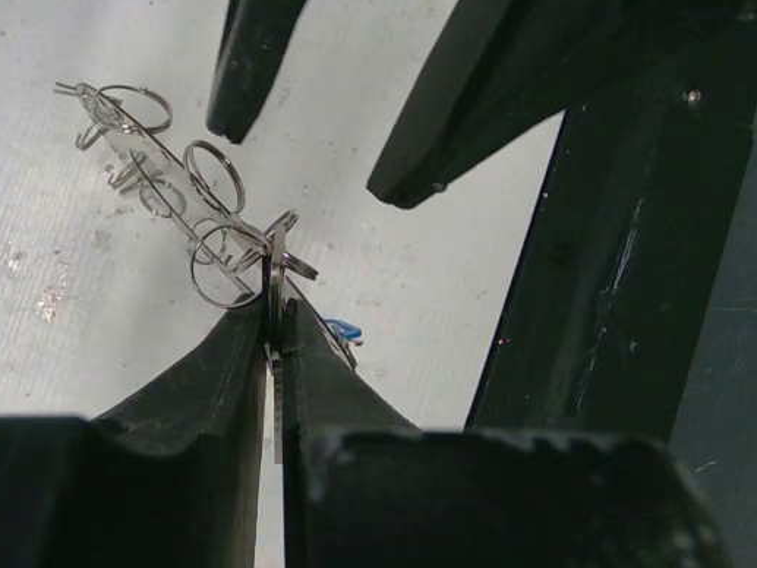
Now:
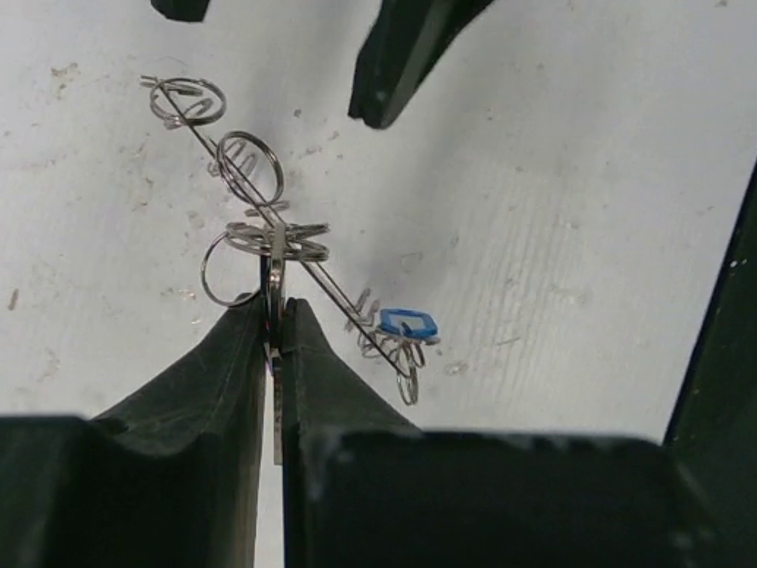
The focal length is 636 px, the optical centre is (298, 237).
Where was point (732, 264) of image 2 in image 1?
[499, 342]
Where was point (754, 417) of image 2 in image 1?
hidden
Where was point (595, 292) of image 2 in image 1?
[390, 366]
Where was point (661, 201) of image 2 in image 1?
[448, 284]
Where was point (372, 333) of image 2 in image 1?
hidden
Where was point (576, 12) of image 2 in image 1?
[387, 104]
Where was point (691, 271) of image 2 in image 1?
[468, 348]
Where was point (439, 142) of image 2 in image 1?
[257, 214]
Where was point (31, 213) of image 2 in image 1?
out of view
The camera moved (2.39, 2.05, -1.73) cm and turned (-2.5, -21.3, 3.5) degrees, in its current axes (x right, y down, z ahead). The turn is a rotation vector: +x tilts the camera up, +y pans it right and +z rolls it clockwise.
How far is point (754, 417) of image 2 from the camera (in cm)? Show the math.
In image 1: hidden, so can't triangulate
Depth by eye ≈ 30.8 cm
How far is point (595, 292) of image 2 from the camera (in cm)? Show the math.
In image 1: (390, 366)
Lens distortion: small
With the camera's turn undone = (390, 366) rotated by (2.5, 21.3, -3.5) degrees = (665, 338)
Shift in x = 665 - 595 = 70 px
Pixels from centre = 665 - 298 = 367 px
Depth = (focal length · move right - pixels from centre · move ahead) / shift = (636 · 2.39 - 367 · (-1.73)) / 70 = (1520.04 - (-634.91)) / 70 = 2154.95 / 70 = 30.8 cm
